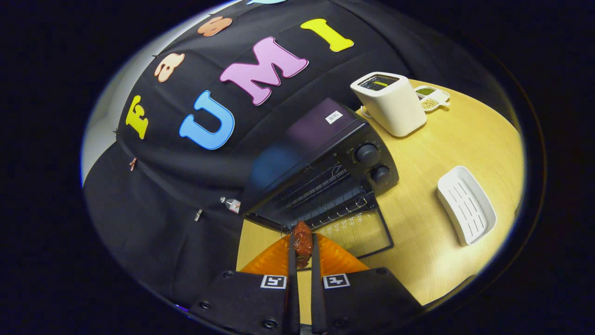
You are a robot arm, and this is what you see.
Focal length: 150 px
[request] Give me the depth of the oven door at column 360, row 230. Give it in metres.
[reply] 0.281
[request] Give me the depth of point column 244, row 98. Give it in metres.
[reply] 0.614
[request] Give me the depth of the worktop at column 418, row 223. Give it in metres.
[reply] 0.202
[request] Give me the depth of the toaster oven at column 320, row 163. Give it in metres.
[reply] 0.230
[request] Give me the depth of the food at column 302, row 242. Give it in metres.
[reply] 0.113
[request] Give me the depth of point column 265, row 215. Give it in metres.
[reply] 0.342
